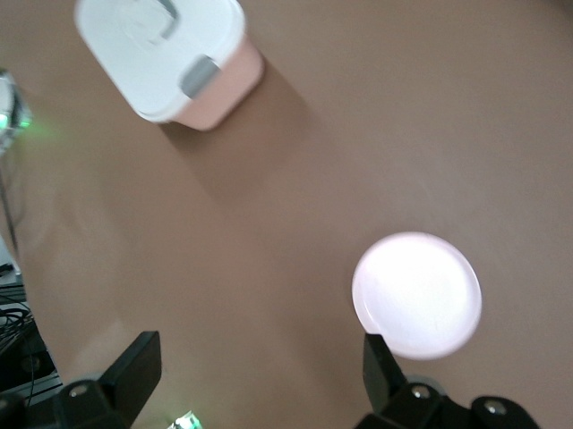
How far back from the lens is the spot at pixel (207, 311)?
66.7 cm
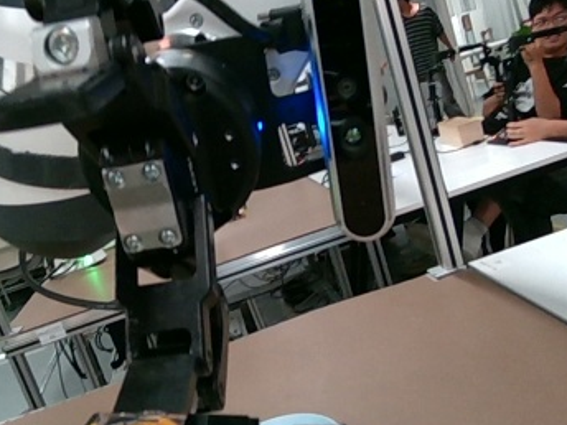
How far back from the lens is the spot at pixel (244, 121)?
26.4 cm
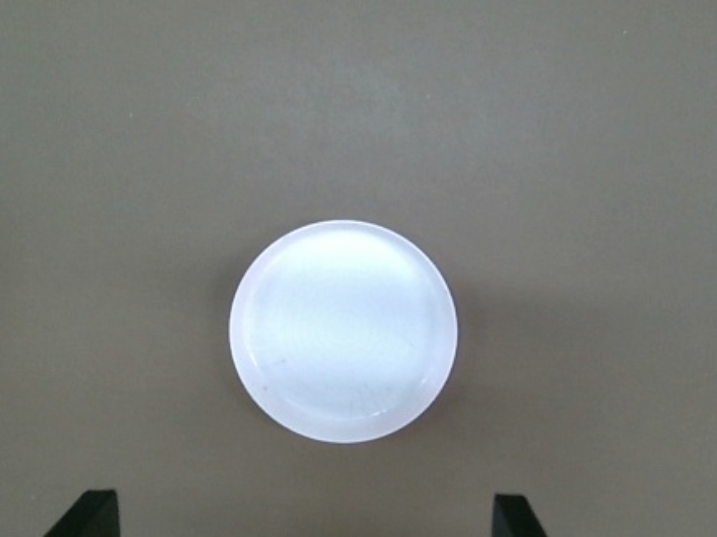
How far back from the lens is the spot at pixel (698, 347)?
52.9 cm
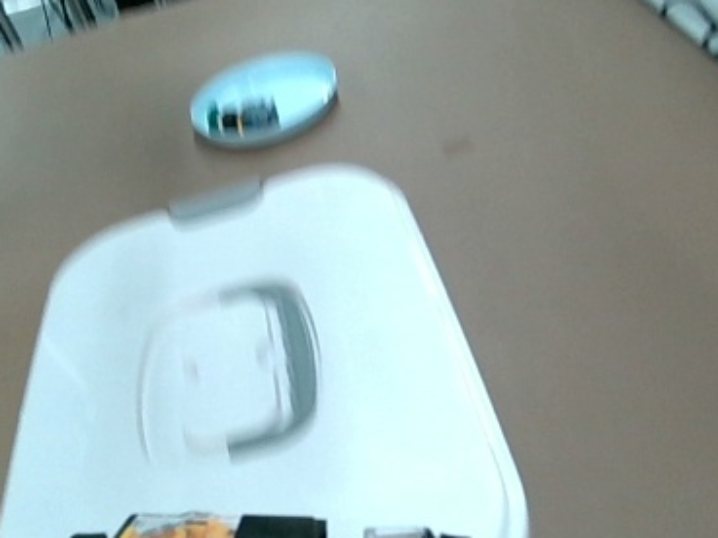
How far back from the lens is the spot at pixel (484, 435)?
31.6 cm
